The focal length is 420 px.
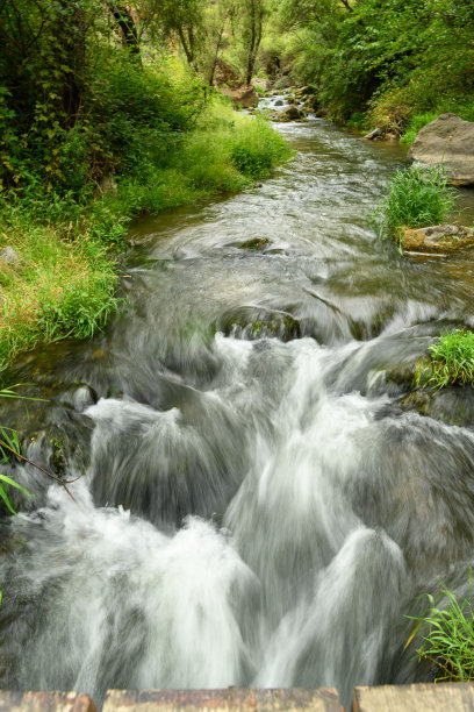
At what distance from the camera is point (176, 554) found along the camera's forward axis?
9.35 feet

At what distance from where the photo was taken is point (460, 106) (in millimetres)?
12844

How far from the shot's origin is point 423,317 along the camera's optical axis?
488 cm

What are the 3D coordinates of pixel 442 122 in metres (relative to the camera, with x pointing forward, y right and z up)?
(10.38, 5.12, 5.82)

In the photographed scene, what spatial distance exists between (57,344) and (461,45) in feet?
45.6

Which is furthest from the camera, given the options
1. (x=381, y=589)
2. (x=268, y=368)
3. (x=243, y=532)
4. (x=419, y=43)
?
(x=419, y=43)

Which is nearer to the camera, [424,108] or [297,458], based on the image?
[297,458]

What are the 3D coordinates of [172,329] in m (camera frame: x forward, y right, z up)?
(4.84, -0.75, 0.30)

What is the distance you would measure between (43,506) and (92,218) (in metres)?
4.98

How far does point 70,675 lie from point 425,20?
16.7 metres

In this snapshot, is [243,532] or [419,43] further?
[419,43]

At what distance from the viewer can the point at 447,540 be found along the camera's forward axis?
263cm

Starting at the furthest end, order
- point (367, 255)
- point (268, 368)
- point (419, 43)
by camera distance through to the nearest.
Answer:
1. point (419, 43)
2. point (367, 255)
3. point (268, 368)

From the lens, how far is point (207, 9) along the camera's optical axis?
20.1m

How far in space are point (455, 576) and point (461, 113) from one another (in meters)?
14.1

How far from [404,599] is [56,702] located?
80.0 inches

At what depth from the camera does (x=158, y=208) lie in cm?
832

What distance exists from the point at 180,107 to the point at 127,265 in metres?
6.17

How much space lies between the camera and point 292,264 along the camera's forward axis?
621 centimetres

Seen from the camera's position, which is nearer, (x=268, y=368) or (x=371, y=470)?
(x=371, y=470)

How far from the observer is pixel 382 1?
15.6m

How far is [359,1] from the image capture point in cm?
1977

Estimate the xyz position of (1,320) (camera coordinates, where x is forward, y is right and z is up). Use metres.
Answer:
(4.12, -2.33, 0.35)
